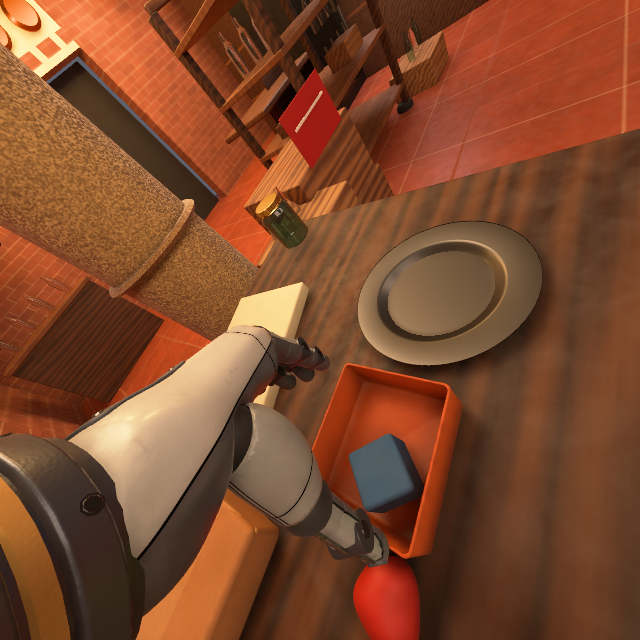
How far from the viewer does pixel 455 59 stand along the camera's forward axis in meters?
2.511

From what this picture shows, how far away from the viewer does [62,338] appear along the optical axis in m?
2.774

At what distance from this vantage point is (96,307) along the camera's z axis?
116.32 inches

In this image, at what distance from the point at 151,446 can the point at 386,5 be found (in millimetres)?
4714

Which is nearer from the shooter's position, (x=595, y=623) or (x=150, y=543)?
(x=150, y=543)

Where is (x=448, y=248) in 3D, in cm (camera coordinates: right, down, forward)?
(20.8, -11.6, 44.1)

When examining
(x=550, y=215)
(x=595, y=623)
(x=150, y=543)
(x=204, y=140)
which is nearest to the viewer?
(x=150, y=543)

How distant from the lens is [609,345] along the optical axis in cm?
27.3

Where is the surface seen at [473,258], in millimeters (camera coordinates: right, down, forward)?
(230, -92, 409)

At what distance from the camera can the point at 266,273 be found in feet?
2.570

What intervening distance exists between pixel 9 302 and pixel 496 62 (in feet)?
17.528

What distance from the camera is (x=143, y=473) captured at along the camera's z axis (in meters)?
0.061

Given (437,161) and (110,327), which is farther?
(110,327)

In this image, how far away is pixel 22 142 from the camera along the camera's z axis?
0.706 meters

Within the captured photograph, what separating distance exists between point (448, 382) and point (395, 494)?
148 millimetres

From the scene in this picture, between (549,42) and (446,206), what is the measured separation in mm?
2509

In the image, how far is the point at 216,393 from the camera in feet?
0.288

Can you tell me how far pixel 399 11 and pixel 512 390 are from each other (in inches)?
178.65

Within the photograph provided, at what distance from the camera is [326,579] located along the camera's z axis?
311mm

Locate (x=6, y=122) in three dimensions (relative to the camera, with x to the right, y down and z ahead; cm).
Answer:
(-78.7, -49.6, 68.4)

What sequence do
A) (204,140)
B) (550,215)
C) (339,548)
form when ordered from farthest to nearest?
(204,140)
(550,215)
(339,548)

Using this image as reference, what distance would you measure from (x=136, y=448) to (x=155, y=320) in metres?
3.868

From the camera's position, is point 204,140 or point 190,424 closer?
point 190,424
